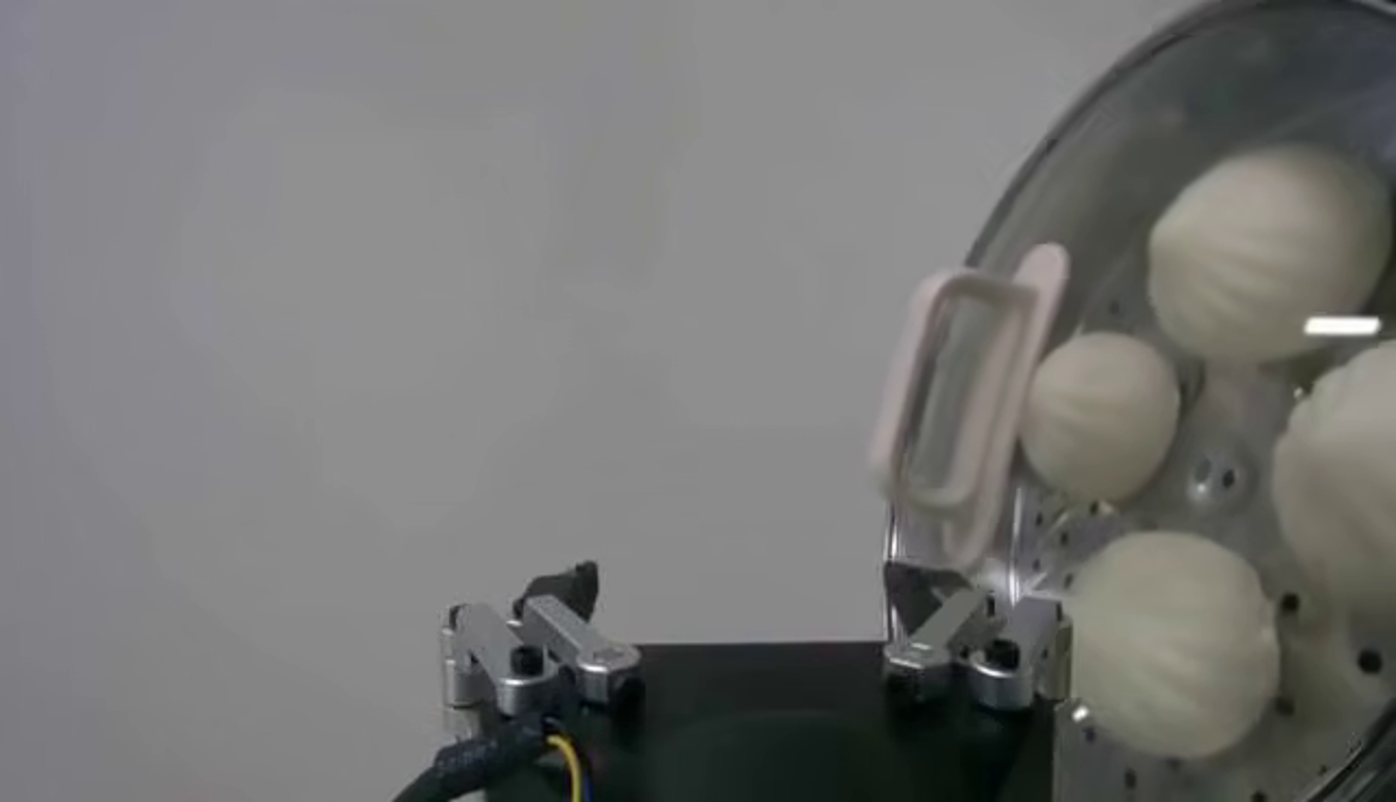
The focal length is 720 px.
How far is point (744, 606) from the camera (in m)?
0.589
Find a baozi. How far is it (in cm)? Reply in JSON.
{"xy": [1272, 234], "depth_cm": 23.2}
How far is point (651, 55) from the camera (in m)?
0.564
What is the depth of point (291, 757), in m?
0.567
